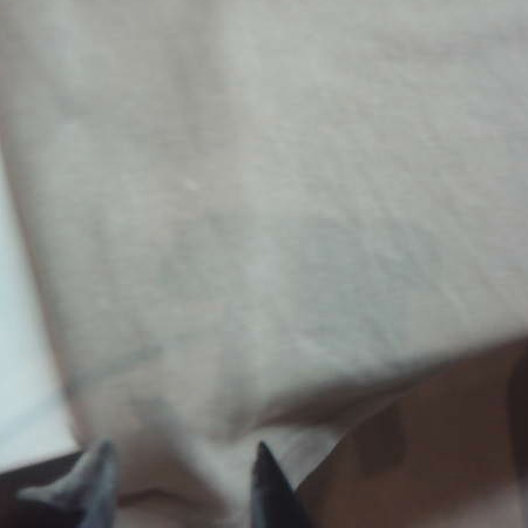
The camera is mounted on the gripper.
- How far must I translate sideways so my jaws align with the cloth @ (306,184)? Round it.
- right: 0.03 m
- how far till the fingertips are even with the cloth @ (306,184)
Round it.
- 0.11 m
